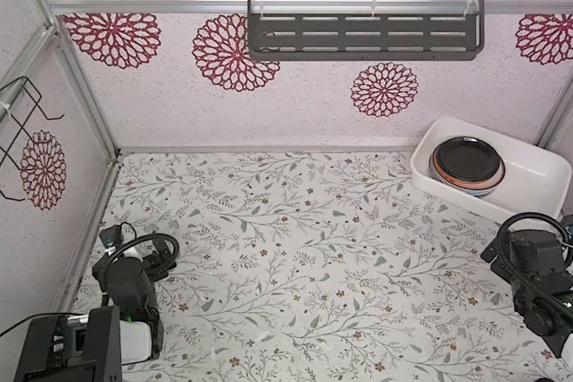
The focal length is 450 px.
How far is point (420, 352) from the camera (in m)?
0.892
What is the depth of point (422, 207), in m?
1.124
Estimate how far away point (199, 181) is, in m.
1.178
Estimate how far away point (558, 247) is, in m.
0.606
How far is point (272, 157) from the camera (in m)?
1.230
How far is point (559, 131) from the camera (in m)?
1.207
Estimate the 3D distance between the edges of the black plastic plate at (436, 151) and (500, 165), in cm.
15.8
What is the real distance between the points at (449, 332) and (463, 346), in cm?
3.6
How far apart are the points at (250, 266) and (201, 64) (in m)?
0.495
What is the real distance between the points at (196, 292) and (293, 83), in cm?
55.1
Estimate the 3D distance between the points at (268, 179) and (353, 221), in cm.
25.1
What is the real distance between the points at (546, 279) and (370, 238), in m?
0.486
